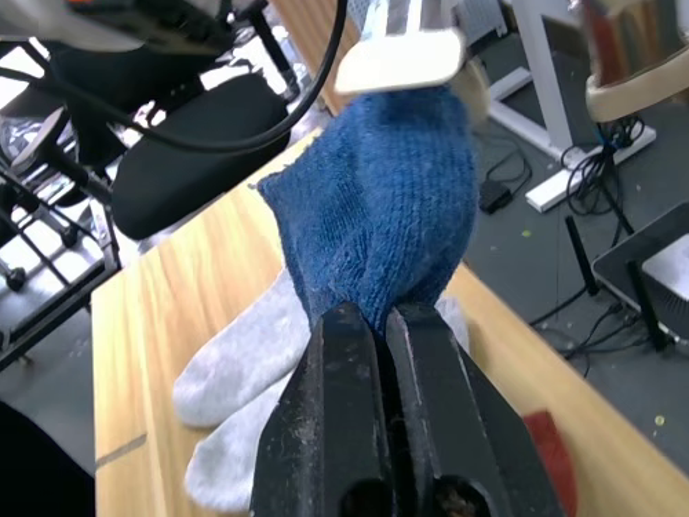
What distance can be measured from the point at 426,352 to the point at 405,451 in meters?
0.01

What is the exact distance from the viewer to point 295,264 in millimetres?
127

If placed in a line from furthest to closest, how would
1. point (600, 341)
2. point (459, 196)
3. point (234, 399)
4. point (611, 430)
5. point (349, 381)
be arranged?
point (600, 341), point (234, 399), point (611, 430), point (459, 196), point (349, 381)

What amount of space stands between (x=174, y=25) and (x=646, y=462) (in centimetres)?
24.3

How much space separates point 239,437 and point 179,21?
25.4 centimetres

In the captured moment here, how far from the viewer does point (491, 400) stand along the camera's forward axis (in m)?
0.07

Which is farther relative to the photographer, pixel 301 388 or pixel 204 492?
pixel 204 492

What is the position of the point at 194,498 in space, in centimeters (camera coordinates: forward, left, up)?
(29.9, 8.5, -13.5)

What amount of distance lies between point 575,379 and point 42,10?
263 mm

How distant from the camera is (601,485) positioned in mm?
228

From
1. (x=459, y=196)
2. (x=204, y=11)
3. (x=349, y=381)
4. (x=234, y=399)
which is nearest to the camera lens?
(x=349, y=381)

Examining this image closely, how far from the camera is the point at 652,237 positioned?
3.154 feet

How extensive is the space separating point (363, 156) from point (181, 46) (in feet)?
0.27

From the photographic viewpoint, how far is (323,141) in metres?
0.12

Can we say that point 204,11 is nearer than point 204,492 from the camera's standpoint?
Yes

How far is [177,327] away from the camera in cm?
45.8

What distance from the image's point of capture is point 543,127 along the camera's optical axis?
4.477 ft

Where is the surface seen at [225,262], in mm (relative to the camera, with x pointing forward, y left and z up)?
(489, 110, -4)

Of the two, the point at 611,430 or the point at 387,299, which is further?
the point at 611,430

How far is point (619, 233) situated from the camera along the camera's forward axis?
3.441 ft

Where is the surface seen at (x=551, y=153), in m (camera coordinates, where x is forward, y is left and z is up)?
(1.258, -0.480, 0.243)

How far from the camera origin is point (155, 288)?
516 millimetres

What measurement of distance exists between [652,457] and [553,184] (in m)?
1.05
